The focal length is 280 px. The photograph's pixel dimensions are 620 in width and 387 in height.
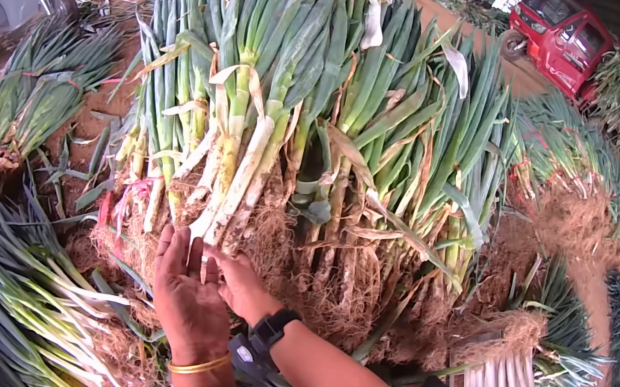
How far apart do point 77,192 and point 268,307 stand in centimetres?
85.5

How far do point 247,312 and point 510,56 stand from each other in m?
4.141

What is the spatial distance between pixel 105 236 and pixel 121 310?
0.652ft

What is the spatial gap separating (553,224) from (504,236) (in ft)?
1.687

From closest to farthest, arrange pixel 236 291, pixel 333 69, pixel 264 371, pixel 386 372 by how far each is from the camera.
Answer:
1. pixel 264 371
2. pixel 236 291
3. pixel 333 69
4. pixel 386 372

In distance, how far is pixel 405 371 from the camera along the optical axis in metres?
0.702

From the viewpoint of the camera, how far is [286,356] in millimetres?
293

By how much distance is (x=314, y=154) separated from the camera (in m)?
0.595

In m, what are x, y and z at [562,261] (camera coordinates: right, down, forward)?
(1.538, 0.387, 1.155)

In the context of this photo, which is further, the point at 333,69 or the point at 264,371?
the point at 333,69

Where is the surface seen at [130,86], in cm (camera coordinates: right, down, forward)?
(-80.2, -49.4, 102.4)

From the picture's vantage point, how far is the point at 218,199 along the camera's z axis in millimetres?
449

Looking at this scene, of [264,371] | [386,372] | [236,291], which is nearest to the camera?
[264,371]

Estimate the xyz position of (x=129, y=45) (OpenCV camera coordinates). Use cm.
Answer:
(-90.6, -76.7, 107.9)

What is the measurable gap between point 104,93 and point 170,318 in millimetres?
1203

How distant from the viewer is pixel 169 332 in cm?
20.3

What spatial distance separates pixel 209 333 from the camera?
0.217m

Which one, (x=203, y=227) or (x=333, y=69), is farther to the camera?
(x=333, y=69)

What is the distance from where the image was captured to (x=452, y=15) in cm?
302.6

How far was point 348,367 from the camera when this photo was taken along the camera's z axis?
0.272m

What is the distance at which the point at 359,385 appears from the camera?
255mm

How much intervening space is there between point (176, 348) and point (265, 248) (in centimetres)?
30.8

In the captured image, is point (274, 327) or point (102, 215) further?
point (102, 215)
